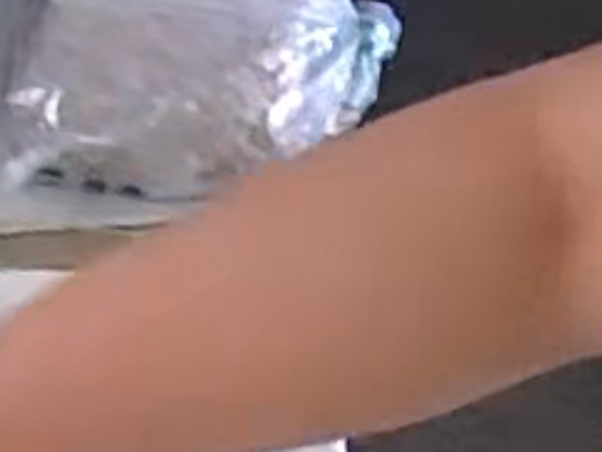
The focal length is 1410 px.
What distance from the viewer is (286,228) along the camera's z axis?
341 mm

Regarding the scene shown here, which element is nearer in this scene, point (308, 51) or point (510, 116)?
point (510, 116)

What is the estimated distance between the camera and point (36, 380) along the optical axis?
34.6 cm

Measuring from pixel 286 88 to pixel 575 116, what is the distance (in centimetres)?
22.8

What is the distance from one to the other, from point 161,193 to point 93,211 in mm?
28

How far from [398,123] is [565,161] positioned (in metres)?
0.046

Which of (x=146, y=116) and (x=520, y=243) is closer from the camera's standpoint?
(x=520, y=243)

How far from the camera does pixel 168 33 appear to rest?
0.548 meters

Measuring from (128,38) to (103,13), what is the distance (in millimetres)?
19

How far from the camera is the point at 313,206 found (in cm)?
34.2

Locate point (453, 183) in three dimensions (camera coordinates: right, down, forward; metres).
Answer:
(0.036, -0.010, 0.339)

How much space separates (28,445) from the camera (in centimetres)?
35.0

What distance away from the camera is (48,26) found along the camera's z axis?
0.556m

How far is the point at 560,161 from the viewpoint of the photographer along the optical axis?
33.5cm

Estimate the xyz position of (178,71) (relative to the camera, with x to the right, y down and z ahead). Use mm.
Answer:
(-47, -59, 540)

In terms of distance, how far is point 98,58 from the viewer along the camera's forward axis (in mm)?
542

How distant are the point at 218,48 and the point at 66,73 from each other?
0.061m

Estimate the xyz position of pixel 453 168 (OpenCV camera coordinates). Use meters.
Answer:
(0.036, -0.014, 0.341)

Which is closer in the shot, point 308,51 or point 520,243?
point 520,243

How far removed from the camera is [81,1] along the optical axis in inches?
22.13

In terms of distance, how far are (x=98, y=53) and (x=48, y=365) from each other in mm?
223
